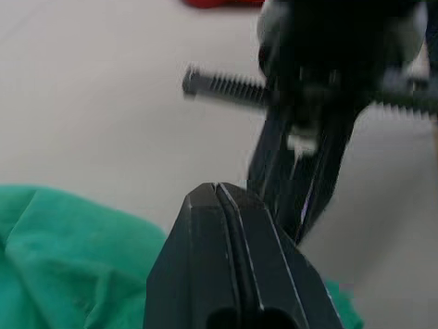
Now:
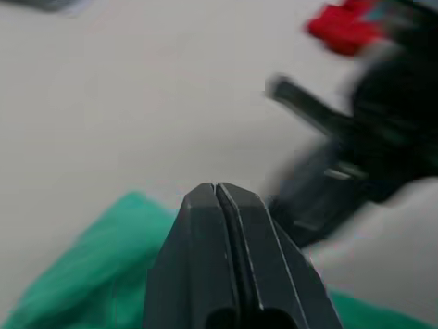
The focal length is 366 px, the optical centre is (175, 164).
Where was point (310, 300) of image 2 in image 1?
on the gripper
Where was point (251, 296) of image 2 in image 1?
on the gripper
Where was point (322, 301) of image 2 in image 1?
on the gripper
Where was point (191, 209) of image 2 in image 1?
on the gripper
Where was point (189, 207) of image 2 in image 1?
on the gripper
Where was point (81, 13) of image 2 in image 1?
out of view
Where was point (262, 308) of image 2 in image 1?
on the gripper
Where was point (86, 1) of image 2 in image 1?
out of view
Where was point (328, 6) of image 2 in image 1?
out of view
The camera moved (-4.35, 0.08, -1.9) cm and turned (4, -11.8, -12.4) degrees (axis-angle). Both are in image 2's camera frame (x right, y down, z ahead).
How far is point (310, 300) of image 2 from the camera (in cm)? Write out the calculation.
Same point in image 1: it moves with the camera, so can't triangulate
Estimated depth ≈ 6.0 cm
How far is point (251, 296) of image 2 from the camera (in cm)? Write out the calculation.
Same point in image 1: it moves with the camera, so can't triangulate
Estimated depth ≈ 5.9 cm
